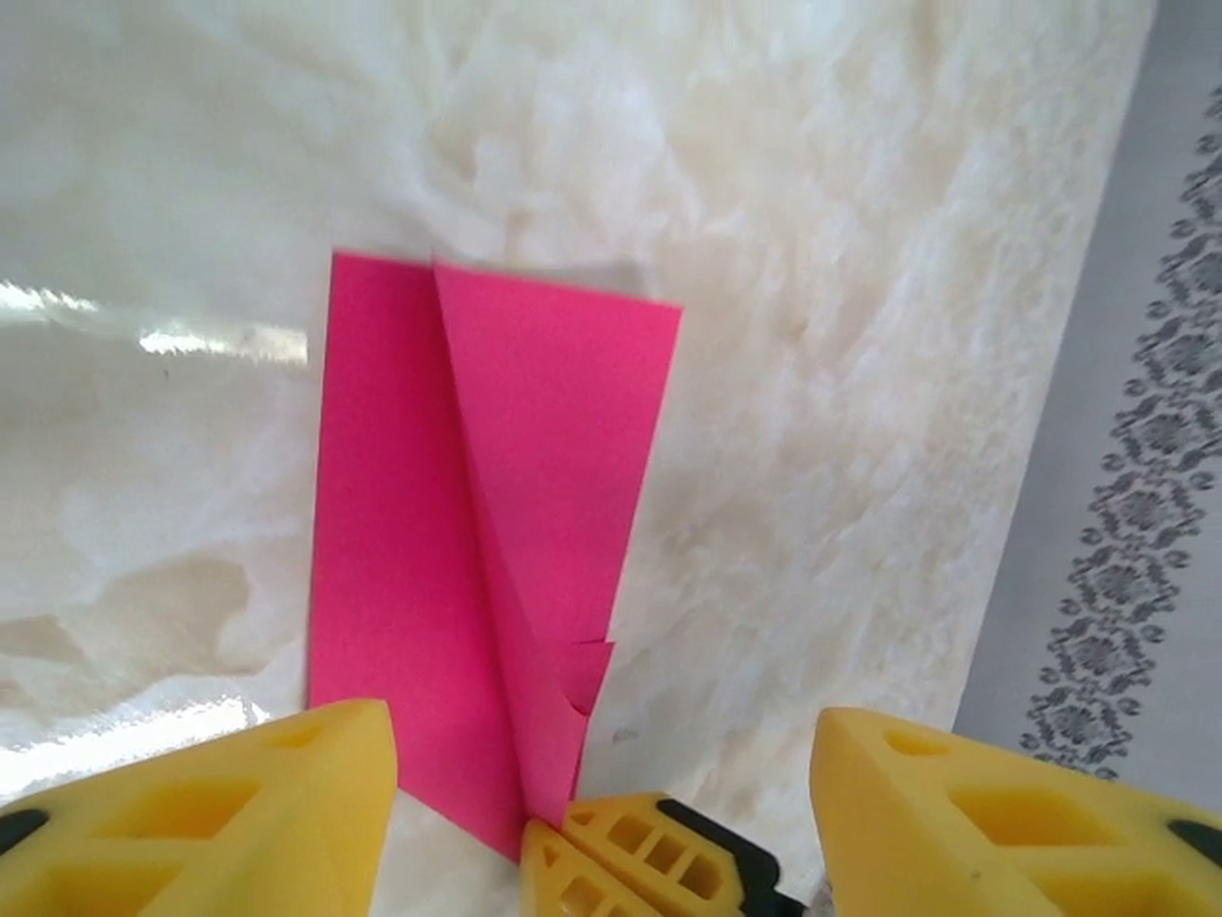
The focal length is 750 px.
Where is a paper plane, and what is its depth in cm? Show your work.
Pixel: (478, 554)
Endpoints: (412, 795), (509, 278)
Apparent span = √((509 − 412)² + (795 − 278)²) = 526 px
Real span ≈ 13.0 cm
Depth = focal length × real span / apparent span = 750 × 13.0 / 526 = 18.5 cm
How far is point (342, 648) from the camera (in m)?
0.16
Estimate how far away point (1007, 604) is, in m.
0.62
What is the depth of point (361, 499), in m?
0.16
